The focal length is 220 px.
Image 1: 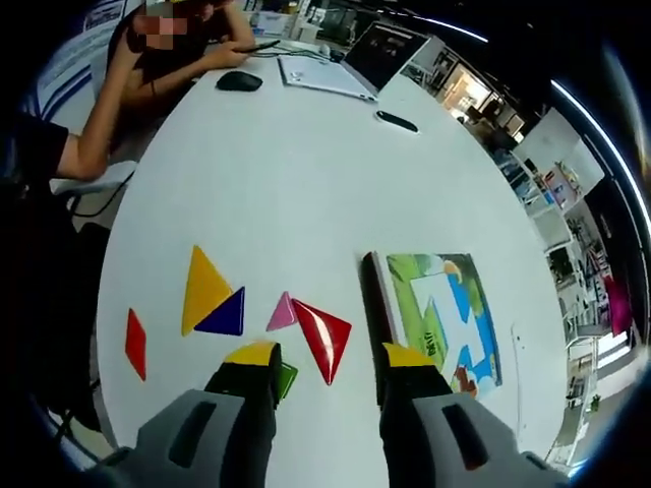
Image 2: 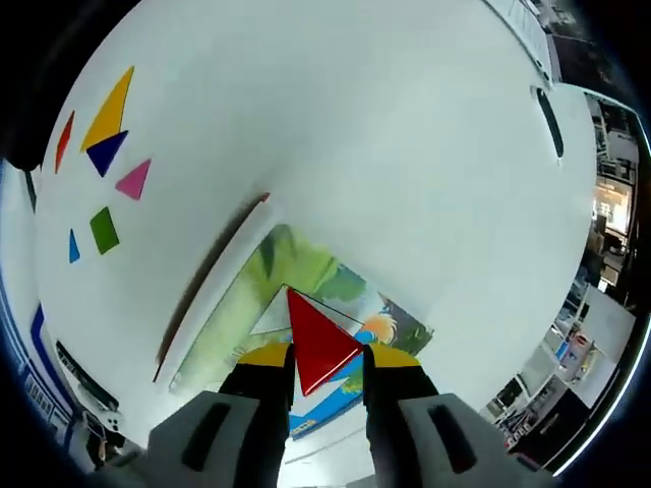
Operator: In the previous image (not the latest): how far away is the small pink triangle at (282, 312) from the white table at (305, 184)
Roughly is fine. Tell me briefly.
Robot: About 153 millimetres.
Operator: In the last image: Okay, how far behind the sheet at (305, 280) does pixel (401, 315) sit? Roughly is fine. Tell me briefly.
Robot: 25 millimetres more distance.
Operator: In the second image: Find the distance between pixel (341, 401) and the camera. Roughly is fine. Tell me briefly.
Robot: Roughly 163 millimetres.
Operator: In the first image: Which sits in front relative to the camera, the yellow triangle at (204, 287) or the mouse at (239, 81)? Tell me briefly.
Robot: the yellow triangle
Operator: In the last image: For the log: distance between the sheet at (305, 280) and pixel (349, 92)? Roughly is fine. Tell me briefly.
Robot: About 121 millimetres.
